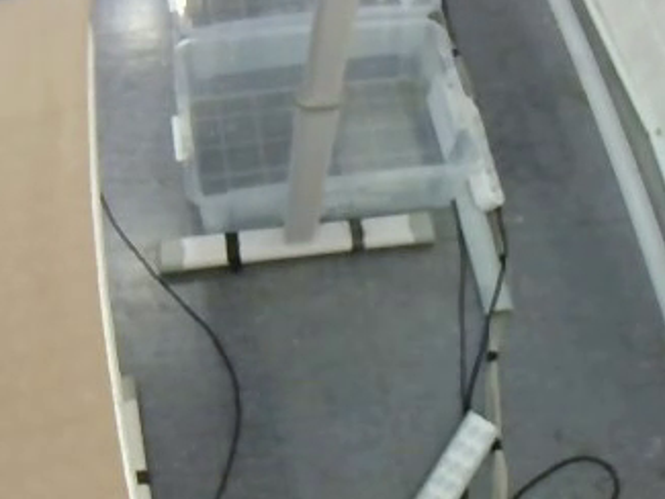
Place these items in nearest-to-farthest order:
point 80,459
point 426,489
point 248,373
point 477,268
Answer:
point 80,459 < point 426,489 < point 248,373 < point 477,268

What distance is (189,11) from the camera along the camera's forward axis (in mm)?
1547

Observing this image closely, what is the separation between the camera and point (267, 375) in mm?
1259

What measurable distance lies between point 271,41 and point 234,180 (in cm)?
28.1

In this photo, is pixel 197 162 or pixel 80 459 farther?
pixel 197 162

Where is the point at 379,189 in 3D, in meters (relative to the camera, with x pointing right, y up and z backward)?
(0.082, 0.108, -1.331)

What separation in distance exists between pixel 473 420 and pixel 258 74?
79.1cm

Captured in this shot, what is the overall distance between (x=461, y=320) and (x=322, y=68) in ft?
1.971

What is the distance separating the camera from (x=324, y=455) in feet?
3.941

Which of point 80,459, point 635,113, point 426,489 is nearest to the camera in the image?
point 80,459

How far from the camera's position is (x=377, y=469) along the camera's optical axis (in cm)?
119.6

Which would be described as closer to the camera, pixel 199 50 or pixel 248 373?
pixel 248 373

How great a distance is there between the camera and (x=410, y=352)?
129.4cm

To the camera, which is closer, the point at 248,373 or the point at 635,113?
the point at 248,373

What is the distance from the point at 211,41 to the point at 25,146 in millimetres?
1033

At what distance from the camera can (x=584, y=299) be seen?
1.369 m

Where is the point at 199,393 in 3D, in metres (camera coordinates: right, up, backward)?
(-0.229, -0.238, -1.236)

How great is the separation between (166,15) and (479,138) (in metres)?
0.761

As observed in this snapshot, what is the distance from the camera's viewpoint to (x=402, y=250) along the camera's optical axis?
4.548 ft

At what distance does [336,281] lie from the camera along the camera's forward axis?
4.419ft

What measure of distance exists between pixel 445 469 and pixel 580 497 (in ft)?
0.845

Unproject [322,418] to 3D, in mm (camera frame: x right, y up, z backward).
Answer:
(-20, -281, -1231)

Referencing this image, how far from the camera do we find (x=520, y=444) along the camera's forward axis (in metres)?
1.231
